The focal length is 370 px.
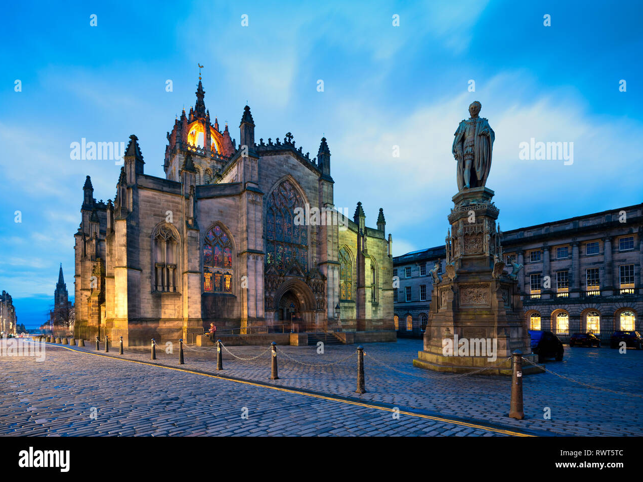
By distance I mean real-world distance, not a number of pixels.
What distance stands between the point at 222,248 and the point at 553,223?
3212 centimetres

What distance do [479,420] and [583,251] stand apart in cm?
3637

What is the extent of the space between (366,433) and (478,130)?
11.0 metres

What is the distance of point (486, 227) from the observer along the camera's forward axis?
12173mm

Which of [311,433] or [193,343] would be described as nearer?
[311,433]

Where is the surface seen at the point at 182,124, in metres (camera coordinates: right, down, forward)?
(-18.26, -15.25, 48.03)

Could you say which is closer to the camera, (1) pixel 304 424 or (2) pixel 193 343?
(1) pixel 304 424

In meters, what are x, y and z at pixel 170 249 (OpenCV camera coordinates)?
(-10.74, 0.60, 26.00)

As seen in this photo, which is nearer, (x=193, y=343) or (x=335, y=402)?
(x=335, y=402)

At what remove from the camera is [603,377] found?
1061cm

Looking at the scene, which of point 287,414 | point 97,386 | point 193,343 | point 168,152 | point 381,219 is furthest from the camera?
point 168,152

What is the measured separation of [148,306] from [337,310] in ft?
50.3

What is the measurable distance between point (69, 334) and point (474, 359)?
172 ft

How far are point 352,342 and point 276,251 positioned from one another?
9.69 m

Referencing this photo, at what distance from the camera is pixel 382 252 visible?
37.4 metres

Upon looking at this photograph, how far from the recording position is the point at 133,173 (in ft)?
80.3

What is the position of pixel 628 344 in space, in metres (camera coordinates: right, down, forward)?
(22.13, 7.49, 26.56)

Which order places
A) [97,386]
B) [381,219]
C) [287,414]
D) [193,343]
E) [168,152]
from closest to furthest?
[287,414]
[97,386]
[193,343]
[381,219]
[168,152]

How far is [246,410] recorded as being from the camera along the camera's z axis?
6467 millimetres

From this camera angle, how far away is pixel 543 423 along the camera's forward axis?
5.83 metres

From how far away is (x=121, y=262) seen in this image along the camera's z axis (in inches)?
926

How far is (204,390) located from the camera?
8.74 m
